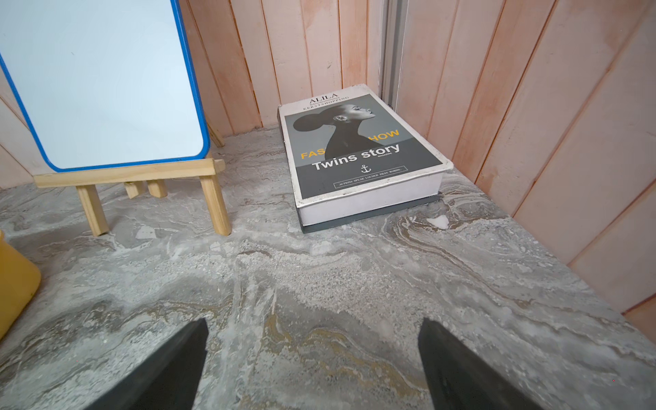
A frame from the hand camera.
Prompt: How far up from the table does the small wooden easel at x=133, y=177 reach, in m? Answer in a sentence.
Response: Its top is 0.087 meters up.

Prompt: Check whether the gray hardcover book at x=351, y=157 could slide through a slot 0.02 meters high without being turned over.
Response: No

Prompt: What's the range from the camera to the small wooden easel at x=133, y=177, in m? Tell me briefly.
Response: Maybe 0.244 meters.

